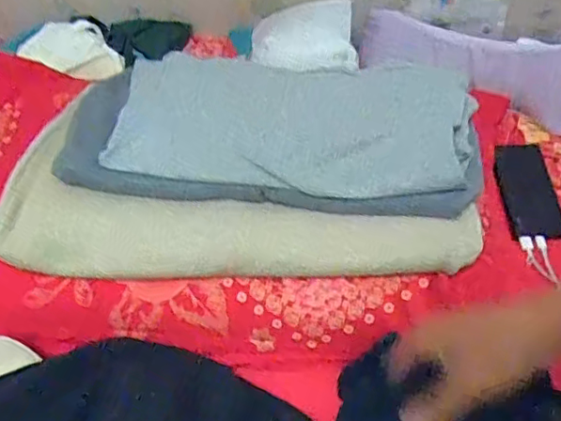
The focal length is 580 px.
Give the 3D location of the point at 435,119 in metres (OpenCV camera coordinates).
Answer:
(0.161, -0.094, 0.605)

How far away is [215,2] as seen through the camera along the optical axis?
92.5cm

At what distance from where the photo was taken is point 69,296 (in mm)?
611

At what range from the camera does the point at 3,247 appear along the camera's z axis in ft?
1.910

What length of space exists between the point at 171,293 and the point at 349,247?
19.0 centimetres

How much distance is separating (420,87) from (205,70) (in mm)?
268

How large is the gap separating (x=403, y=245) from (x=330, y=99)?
0.188 metres

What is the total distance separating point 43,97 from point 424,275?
22.52 inches

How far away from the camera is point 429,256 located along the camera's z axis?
1.905 feet

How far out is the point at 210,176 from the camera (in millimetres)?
599

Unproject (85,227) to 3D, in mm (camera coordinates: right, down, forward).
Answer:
(-200, 18, 598)

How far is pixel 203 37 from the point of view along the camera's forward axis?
37.98 inches

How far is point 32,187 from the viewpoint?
612mm

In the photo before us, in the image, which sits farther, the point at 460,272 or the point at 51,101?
the point at 51,101

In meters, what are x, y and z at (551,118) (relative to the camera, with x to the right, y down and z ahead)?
(0.384, -0.130, 0.828)

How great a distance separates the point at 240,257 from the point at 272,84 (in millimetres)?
240

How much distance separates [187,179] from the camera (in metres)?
0.607

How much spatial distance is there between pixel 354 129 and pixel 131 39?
0.478 metres

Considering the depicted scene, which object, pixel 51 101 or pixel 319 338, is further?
pixel 51 101

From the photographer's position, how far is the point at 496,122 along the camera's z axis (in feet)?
2.710
